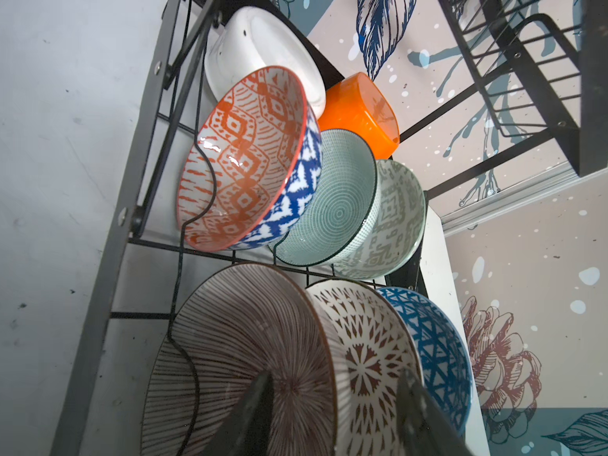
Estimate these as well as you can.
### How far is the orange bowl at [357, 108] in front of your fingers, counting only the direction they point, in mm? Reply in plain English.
Ignoring sideways offset, the orange bowl at [357, 108] is ahead of the fingertips along the approach axis by 220mm.

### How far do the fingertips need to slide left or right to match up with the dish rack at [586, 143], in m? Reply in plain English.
The lateral offset of the dish rack at [586, 143] from the gripper fingertips is 0.158m right.

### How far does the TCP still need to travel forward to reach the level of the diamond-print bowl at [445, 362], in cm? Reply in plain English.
Moving straight along its axis, the tool tip reaches the level of the diamond-print bowl at [445, 362] after 6.3cm.

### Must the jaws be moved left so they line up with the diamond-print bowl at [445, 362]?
no

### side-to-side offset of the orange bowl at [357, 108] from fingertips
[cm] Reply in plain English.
Lining my fingers up with the orange bowl at [357, 108] takes a sideways move of 2.4cm right.

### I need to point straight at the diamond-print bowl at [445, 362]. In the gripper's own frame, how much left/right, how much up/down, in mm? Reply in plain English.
The in-plane displacement from the gripper axis to the diamond-print bowl at [445, 362] amounts to 78mm right and 71mm down.

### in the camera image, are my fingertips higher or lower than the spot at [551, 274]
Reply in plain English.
In the camera image, the fingertips appear lower than the spot at [551, 274].

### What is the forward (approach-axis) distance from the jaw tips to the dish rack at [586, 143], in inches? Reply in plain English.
Looking down the gripper's axis, the fingertips are behind the dish rack at [586, 143] by 4.1in.

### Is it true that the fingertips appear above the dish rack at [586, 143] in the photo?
No.

